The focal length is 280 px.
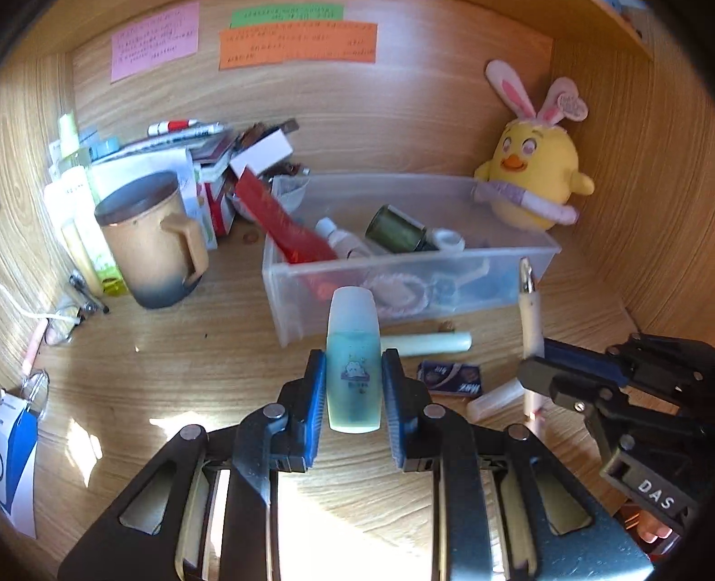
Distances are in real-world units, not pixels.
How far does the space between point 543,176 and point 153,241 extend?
44.1cm

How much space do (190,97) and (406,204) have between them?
1.092 ft

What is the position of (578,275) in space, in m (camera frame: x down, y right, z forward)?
(-0.020, 0.314, 0.303)

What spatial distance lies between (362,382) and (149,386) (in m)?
0.184

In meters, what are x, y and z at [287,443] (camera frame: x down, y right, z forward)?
(0.044, -0.020, 0.070)

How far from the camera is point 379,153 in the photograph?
1.251 feet

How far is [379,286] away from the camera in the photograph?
19.4 cm

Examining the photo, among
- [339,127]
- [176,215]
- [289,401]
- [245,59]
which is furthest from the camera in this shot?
[339,127]

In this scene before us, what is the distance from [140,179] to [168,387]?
0.198 m

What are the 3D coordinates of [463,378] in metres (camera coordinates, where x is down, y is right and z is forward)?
(0.065, 0.078, 0.189)

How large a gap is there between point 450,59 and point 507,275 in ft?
1.083

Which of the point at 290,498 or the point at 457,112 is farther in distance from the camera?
the point at 457,112

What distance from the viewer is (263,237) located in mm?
322

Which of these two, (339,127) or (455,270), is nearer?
(455,270)

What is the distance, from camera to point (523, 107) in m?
0.305

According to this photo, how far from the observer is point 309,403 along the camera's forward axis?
8.3 cm

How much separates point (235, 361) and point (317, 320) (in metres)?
0.073

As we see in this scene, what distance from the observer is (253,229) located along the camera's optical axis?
1.099 ft

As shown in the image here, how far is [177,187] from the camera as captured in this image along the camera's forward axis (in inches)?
7.57

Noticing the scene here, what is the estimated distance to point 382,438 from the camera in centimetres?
16.3

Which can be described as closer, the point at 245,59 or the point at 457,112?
the point at 245,59

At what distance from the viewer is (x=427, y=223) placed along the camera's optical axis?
351 millimetres

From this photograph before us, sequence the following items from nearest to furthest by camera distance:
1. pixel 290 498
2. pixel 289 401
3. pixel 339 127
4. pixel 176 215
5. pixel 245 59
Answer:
pixel 289 401 → pixel 290 498 → pixel 176 215 → pixel 245 59 → pixel 339 127
